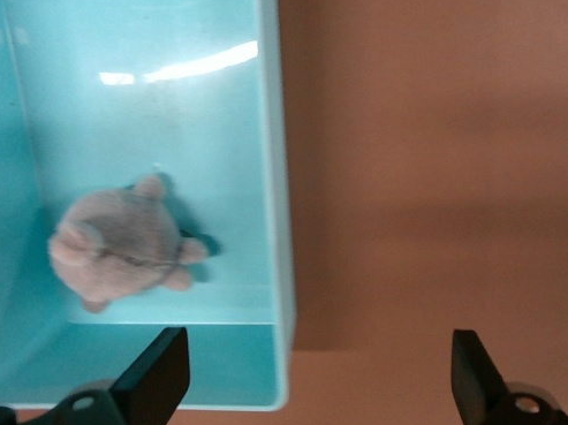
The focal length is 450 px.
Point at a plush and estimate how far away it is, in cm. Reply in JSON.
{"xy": [118, 244], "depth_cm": 32.6}
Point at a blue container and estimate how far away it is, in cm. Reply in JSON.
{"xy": [128, 62], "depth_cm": 36.2}
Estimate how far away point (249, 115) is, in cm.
36.9
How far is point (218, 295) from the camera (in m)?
0.411
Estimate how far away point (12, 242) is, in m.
0.365
